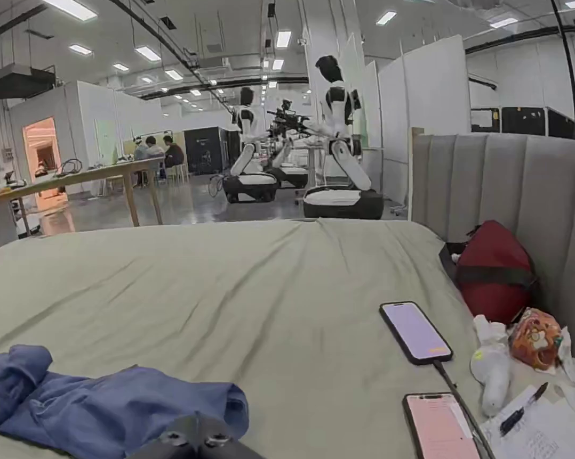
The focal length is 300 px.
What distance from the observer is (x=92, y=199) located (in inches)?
242.35

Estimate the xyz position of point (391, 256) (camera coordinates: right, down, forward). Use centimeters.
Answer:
(28.5, 6.4, 81.1)

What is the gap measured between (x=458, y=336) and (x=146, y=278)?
2.243 feet

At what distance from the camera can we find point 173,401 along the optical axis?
245 millimetres

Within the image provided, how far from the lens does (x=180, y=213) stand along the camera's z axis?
3.856 meters

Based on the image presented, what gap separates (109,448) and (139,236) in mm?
988

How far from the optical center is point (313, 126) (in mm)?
2422

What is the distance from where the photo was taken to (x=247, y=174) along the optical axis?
4.071 meters

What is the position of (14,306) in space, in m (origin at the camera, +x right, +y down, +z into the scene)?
(-0.653, 0.163, 0.504)

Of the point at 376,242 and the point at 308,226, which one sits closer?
the point at 376,242

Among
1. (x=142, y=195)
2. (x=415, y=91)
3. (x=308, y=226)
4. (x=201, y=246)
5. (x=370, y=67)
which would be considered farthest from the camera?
(x=142, y=195)

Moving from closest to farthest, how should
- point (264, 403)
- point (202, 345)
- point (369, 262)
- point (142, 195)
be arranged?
1. point (264, 403)
2. point (202, 345)
3. point (369, 262)
4. point (142, 195)

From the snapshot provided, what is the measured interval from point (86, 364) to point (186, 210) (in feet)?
12.773

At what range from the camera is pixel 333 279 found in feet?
2.213

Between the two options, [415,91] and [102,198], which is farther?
[102,198]

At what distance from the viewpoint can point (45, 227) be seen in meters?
3.863

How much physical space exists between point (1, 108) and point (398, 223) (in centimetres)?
911.4

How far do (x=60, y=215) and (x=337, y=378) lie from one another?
6.223 meters

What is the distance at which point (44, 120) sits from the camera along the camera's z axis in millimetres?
5609

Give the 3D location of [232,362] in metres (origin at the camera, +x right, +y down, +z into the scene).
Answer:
(-0.073, 0.188, 0.394)

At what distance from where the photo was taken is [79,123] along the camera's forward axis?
5.815 meters

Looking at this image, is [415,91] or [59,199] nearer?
[415,91]

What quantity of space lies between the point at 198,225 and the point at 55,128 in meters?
7.322
